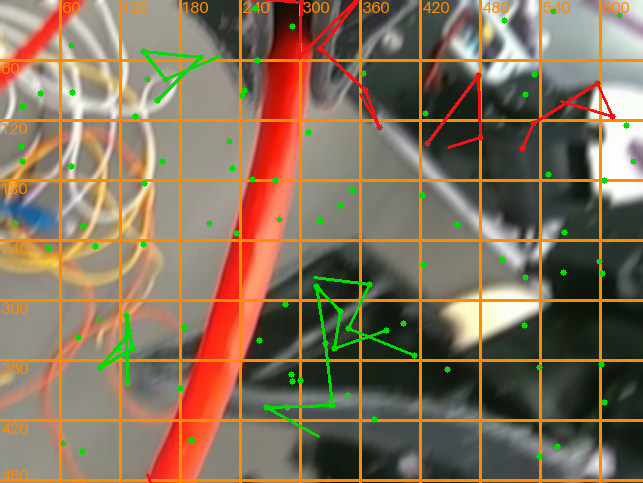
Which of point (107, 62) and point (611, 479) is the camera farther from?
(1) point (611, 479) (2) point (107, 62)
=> 2
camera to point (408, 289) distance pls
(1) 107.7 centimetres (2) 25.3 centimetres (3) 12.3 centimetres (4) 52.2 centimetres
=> 2
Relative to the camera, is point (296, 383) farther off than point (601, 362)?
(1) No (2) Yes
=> 1
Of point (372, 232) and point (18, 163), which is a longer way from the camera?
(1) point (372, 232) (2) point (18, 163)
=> 1
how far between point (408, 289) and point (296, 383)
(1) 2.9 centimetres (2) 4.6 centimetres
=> 2
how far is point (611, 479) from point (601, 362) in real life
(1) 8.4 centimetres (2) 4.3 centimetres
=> 2
